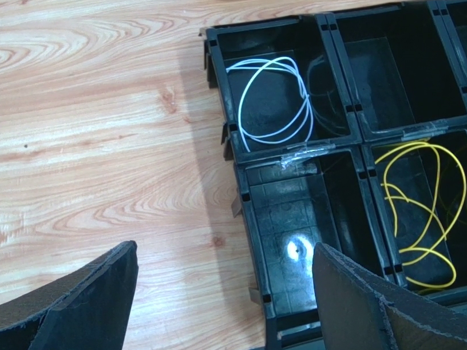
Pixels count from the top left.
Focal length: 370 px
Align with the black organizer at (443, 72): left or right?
Right.
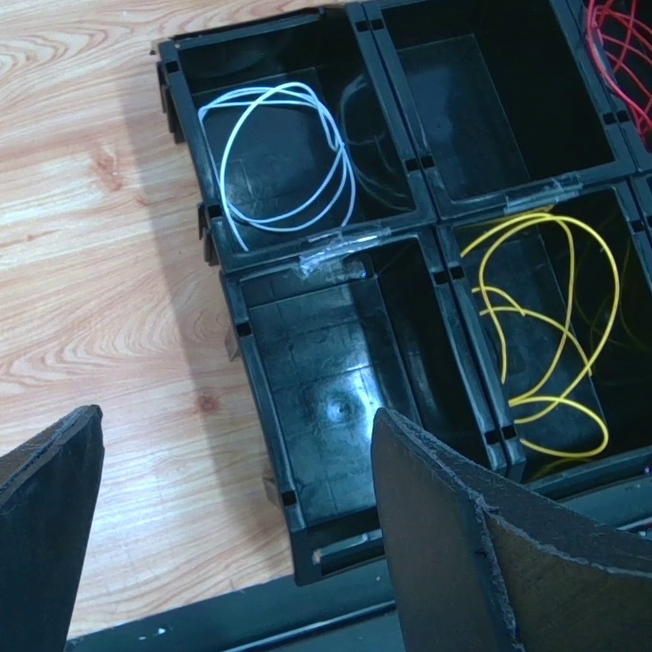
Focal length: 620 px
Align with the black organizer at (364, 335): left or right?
Right.
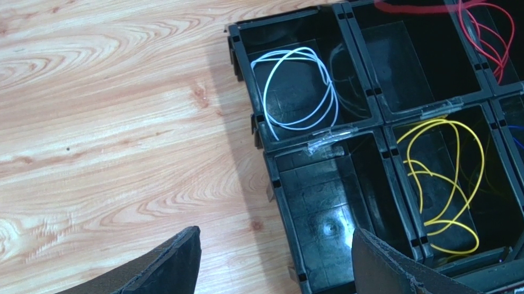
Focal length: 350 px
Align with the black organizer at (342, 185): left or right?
Right.
